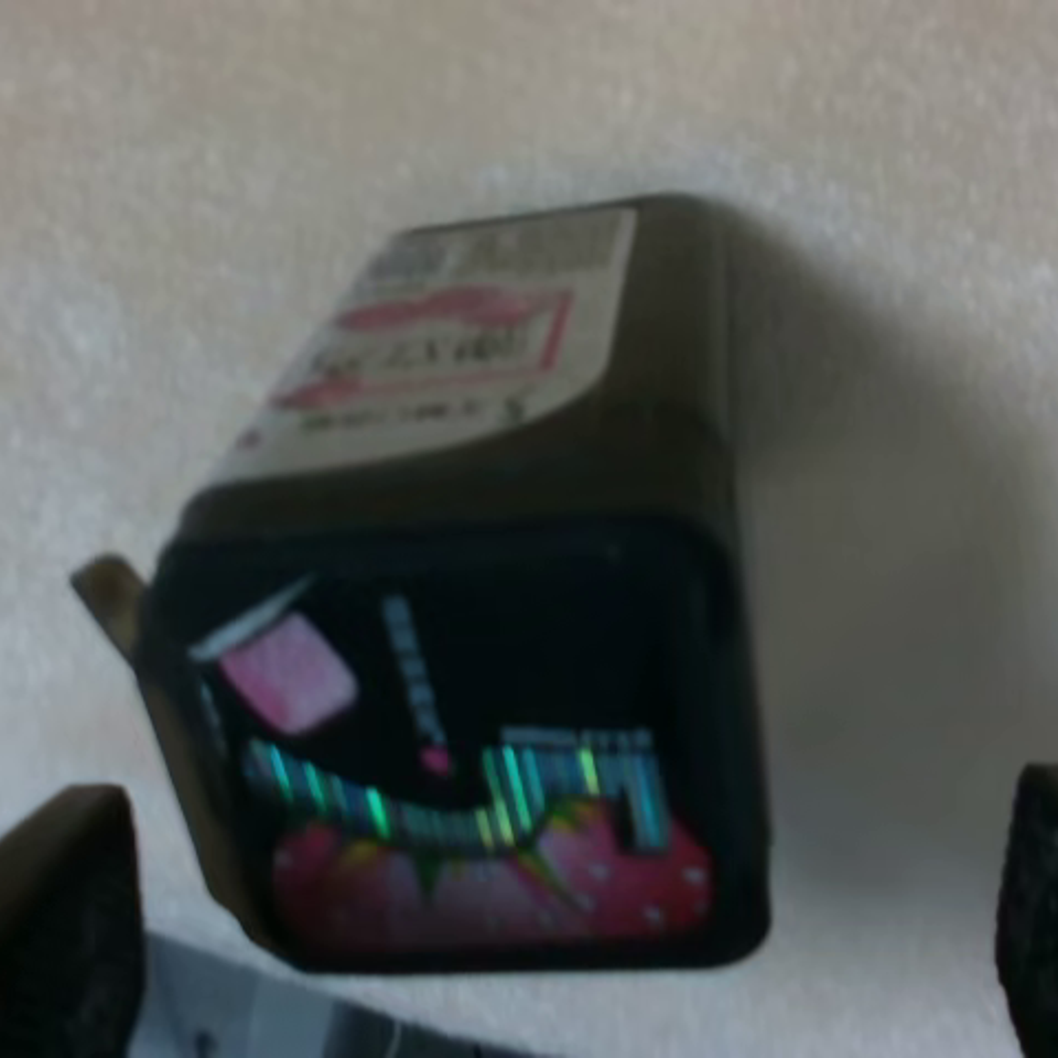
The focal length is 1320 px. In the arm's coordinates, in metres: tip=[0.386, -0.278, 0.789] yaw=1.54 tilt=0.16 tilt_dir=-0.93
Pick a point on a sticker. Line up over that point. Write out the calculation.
Sticker: at (477, 329)
Where the gripper would land: (605, 550)
Error right in the image ≈ -0.009 m
Error up in the image ≈ 0.044 m
Image right, in the arm's axes = (cos(yaw), sin(yaw)) = (cos(1.54), sin(1.54)) = (0.031, 1.000)
Image up, in the arm's axes = (-sin(yaw), cos(yaw)) = (-1.000, 0.031)
Move = error right · image right + error up · image up = -0.009 · (0.031, 1.000) + 0.044 · (-1.000, 0.031) = (-0.044, -0.008) m
New position = tip + move = (0.386, -0.278) + (-0.044, -0.008) = (0.342, -0.286) m
Length of the move = √((-0.044)² + (-0.008)²) = 0.045 m
Already lined up (within 0.02 m)? 0.045 ≥ 0.02, so no
